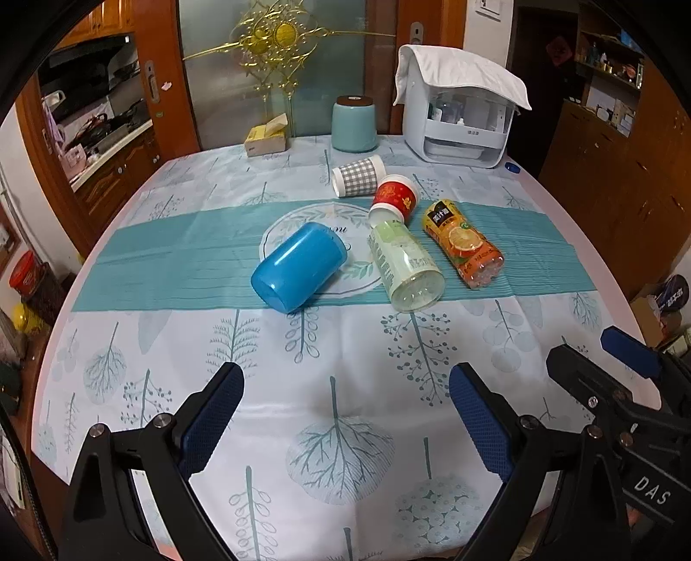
To reach the orange juice bottle located at [464, 242] from the image centre, should the gripper move away from or towards the image's right edge?
A) away from
B) towards
B) towards
To crop the teal canister out of this picture while leaving the orange juice bottle located at [464, 242] in, which edge, left or right, should the crop come from?
A) left
B) right
A) left
Someone ordered these by distance from the lens, farthest first: the pale green bottle located at [404, 270], then the grey checked cup located at [359, 176]. Is that wrong or correct?
A) wrong
B) correct
A) wrong
